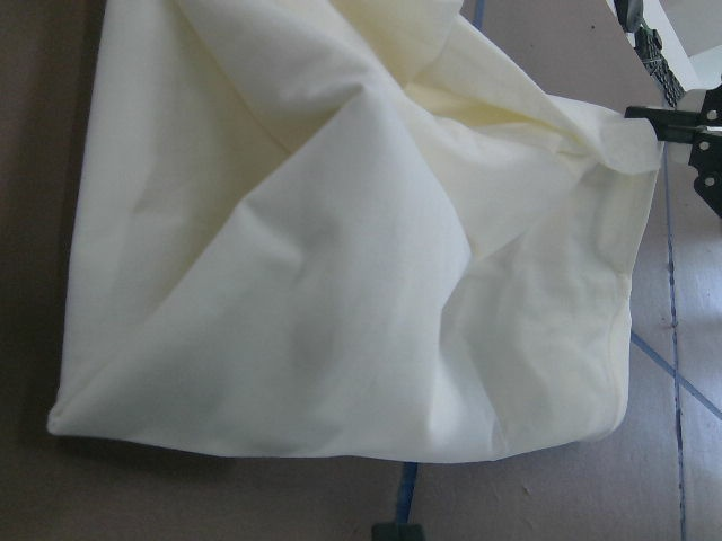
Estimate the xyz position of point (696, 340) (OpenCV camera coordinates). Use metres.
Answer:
(0.382, 0.077, 0.597)

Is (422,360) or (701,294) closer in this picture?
(422,360)

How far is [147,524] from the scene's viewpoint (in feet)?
0.54

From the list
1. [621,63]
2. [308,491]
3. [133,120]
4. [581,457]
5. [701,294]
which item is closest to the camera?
[133,120]

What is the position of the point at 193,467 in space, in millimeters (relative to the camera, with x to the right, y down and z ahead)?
(-57, 66, 178)

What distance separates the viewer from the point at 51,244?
159 mm

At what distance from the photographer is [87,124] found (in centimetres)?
17.4

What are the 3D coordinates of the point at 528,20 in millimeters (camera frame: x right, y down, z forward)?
(140, -212, 439)

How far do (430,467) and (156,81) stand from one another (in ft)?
0.68

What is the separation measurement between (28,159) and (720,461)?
70.1cm

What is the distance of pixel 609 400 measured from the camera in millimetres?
382

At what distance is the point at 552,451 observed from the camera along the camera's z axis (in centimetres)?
33.7

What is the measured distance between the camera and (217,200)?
195mm

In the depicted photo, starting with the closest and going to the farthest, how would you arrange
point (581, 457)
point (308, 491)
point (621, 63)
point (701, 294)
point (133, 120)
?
1. point (133, 120)
2. point (308, 491)
3. point (581, 457)
4. point (621, 63)
5. point (701, 294)

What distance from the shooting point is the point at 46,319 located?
15.5 cm

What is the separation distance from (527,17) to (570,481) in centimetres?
36.5

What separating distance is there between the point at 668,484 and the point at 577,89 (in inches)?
14.45

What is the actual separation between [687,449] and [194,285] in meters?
0.54

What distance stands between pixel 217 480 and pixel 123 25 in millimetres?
163

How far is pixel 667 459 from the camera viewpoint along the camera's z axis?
0.47 meters

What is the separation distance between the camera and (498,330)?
30.6 cm

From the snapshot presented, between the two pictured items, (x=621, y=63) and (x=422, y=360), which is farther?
(x=621, y=63)

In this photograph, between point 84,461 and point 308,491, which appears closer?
point 84,461
